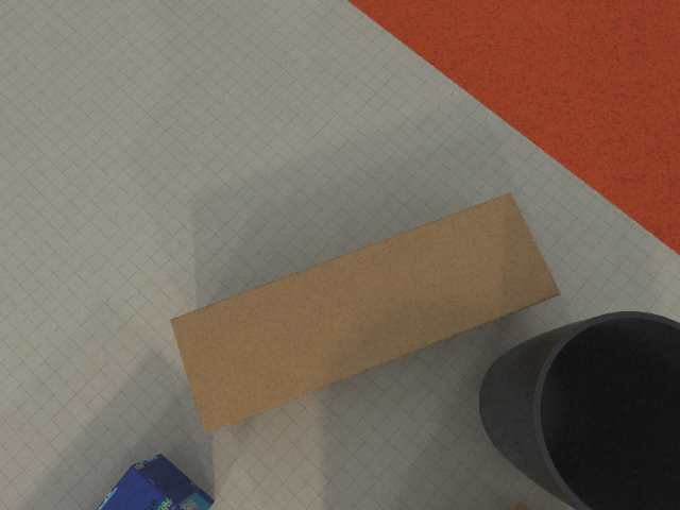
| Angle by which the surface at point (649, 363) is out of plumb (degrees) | 2 |
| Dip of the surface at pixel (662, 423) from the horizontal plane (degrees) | 87 |
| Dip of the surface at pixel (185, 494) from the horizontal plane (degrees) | 90 |
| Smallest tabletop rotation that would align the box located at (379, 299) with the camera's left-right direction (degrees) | 21 |
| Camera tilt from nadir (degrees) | 14 |
